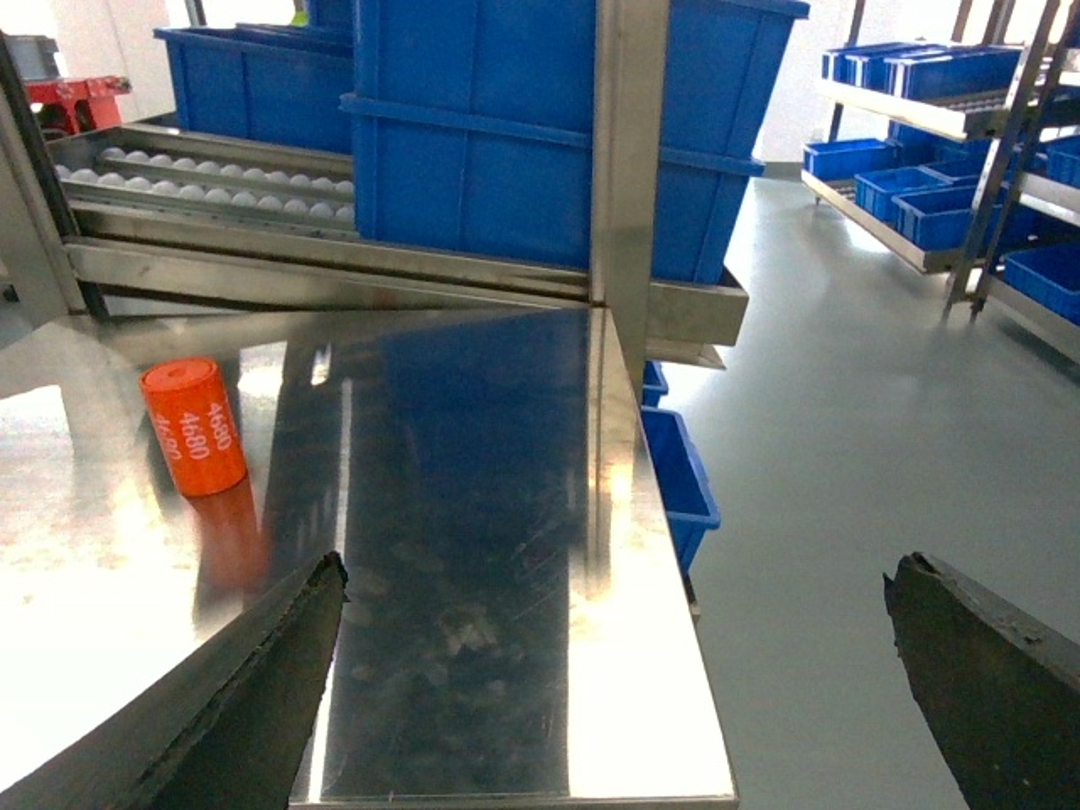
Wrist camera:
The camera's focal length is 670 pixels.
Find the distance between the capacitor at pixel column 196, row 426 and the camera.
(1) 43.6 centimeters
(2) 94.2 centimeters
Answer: (1)
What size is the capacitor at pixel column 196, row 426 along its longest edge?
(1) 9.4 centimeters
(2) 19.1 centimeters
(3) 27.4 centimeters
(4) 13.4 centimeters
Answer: (1)
